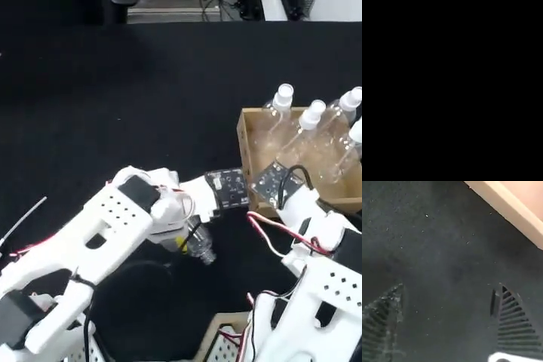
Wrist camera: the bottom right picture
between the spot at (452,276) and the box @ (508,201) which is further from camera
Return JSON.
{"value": "spot at (452,276)"}
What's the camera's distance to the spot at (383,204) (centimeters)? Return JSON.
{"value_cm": 19}
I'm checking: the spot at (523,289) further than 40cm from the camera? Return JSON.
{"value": false}
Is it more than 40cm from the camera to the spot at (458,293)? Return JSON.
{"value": false}
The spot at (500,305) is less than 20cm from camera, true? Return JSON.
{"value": true}
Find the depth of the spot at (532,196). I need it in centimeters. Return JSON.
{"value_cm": 22}
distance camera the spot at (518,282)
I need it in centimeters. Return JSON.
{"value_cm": 26}
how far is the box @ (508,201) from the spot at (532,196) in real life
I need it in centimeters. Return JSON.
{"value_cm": 8}
